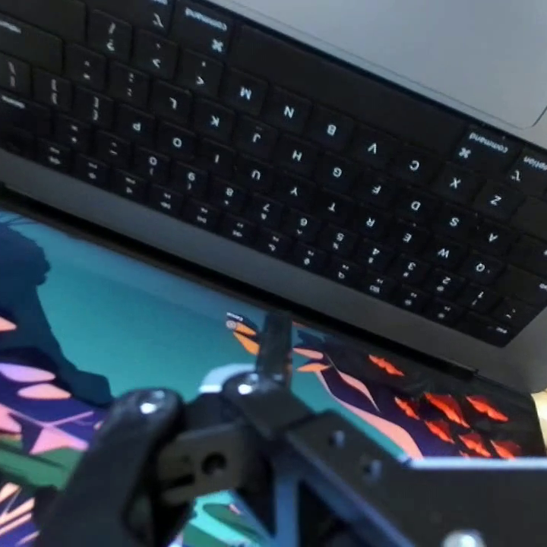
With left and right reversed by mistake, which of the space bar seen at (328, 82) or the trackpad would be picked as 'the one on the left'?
The trackpad
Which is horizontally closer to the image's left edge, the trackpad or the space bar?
The space bar
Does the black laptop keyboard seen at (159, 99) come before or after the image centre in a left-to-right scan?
Before
